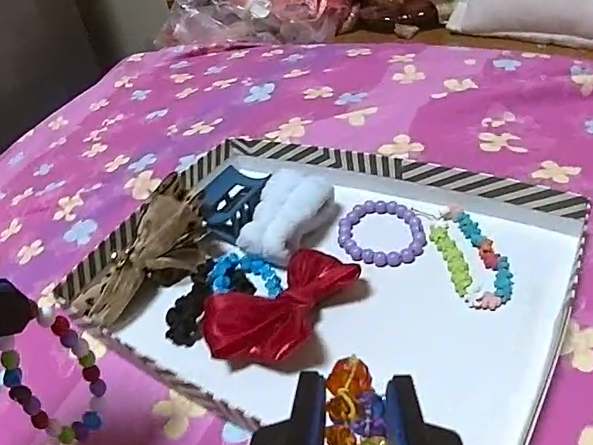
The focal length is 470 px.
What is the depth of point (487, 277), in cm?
30.1
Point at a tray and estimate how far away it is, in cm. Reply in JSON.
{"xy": [478, 366], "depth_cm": 25.4}
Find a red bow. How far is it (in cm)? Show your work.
Position in the image: (251, 328)
Edges: (209, 347), (360, 269)
Apparent span = sqrt((360 - 209)^2 + (347 - 269)^2) = 170 px
True span ≈ 10.3 cm
Depth = focal length * true span / apparent span = 470 * 10.3 / 170 = 28.5 cm
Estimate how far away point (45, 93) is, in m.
1.204
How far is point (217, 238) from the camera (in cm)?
37.6
